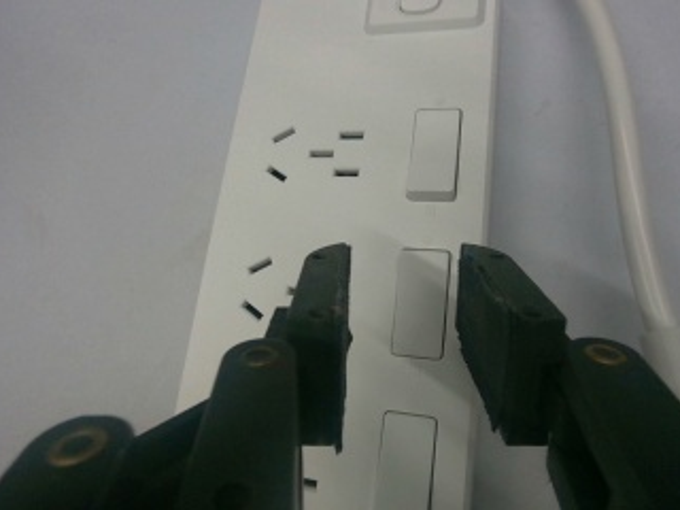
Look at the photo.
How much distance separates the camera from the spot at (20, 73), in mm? 240 millimetres
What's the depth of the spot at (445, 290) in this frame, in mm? 122 millimetres
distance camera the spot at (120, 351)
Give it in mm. 177 millimetres
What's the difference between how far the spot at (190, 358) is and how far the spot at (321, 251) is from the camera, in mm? 31 millimetres
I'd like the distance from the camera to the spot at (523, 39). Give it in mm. 161 millimetres
